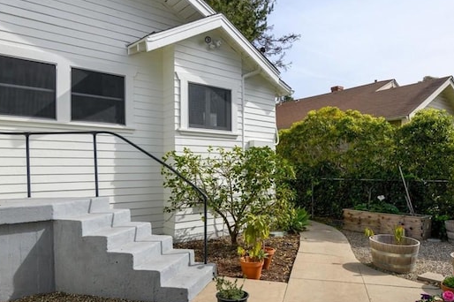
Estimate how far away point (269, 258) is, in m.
4.863
